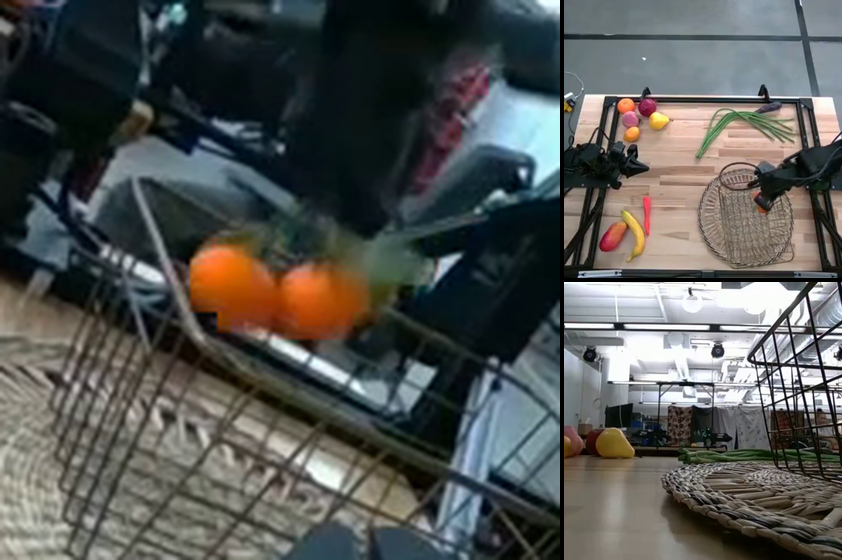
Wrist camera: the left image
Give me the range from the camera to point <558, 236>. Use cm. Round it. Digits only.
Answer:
80
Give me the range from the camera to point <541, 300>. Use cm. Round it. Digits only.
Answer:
81
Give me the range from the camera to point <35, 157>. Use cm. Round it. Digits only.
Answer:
74
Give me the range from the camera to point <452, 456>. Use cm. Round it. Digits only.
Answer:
81
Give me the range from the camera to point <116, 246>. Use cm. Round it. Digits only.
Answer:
77
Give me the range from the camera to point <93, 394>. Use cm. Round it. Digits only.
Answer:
63
